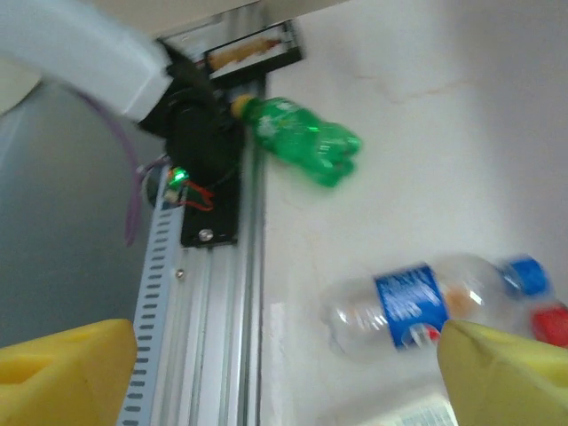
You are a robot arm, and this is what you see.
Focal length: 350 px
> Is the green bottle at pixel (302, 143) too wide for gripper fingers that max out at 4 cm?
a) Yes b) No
a) Yes
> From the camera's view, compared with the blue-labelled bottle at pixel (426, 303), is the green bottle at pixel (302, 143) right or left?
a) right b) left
b) left
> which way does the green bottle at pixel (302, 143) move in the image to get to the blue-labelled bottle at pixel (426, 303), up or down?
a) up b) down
b) down
